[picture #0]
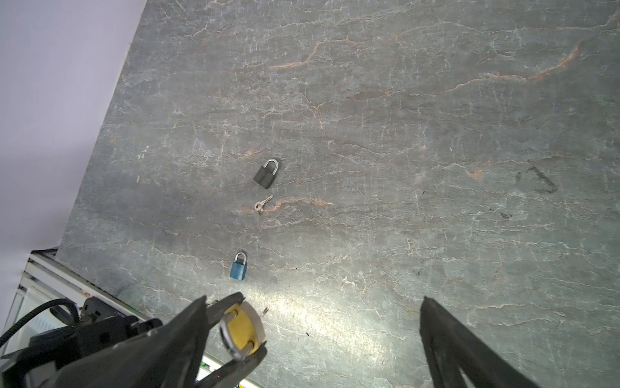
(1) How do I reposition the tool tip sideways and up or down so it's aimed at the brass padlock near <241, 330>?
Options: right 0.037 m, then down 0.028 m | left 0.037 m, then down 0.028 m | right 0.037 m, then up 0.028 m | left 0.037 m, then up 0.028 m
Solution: left 0.037 m, then down 0.028 m
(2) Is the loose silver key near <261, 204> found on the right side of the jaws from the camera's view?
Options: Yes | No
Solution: No
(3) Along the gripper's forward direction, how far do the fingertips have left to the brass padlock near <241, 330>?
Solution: 0.009 m
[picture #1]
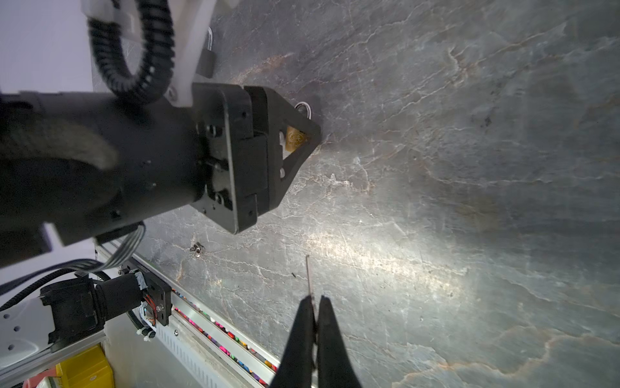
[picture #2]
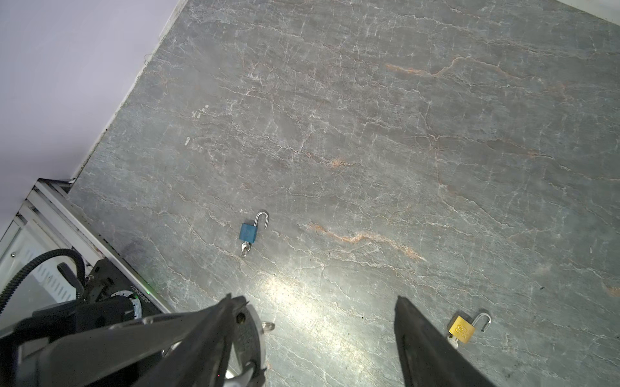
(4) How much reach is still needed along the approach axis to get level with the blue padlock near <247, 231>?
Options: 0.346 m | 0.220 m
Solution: 0.220 m
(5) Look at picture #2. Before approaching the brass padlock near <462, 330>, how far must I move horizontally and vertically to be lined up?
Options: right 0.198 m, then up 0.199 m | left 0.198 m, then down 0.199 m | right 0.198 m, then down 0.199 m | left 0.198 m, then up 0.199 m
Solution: right 0.198 m, then down 0.199 m
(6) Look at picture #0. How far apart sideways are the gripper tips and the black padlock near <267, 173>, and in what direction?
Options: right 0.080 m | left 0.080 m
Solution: left 0.080 m
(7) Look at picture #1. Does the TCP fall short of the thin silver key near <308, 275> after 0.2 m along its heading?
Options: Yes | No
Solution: No
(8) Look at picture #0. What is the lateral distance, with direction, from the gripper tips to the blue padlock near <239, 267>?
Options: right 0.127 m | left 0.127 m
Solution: left 0.127 m
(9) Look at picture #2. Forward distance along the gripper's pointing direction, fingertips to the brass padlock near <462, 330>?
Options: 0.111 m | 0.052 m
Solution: 0.111 m
